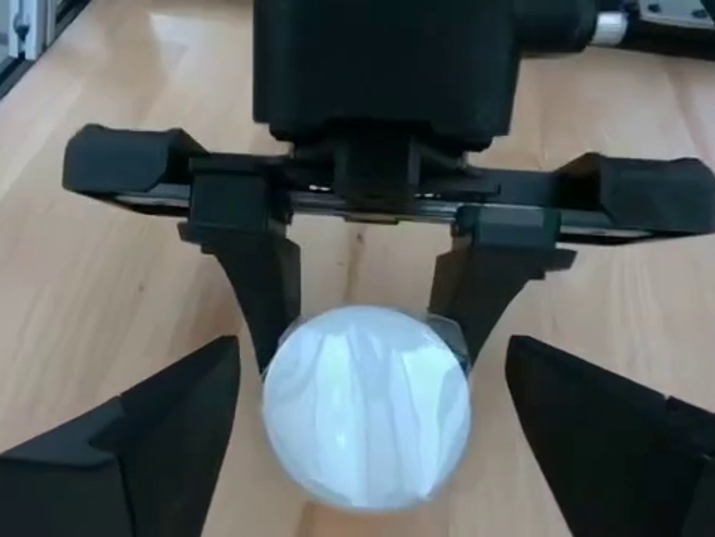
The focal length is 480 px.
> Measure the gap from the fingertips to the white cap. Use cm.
1.8 centimeters
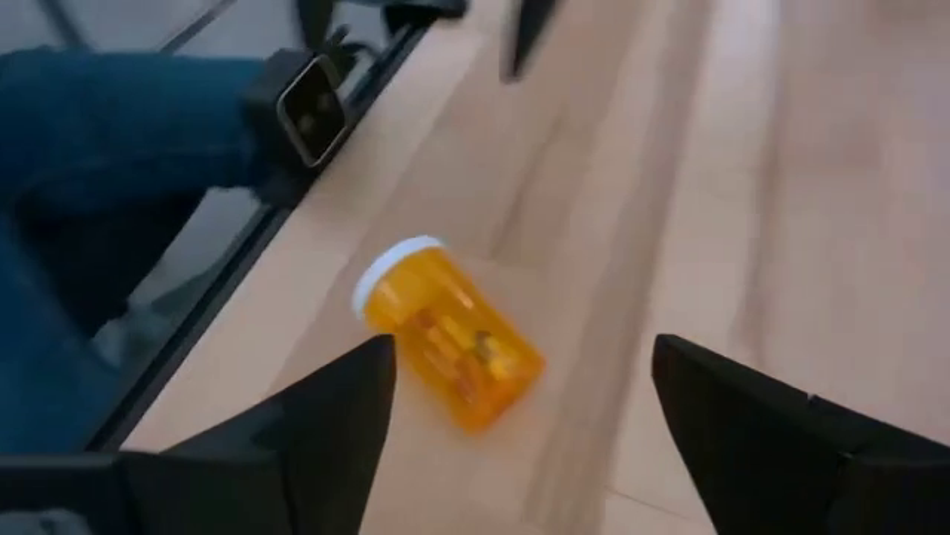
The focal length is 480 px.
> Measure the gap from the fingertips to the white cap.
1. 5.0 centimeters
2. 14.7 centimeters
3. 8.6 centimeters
3
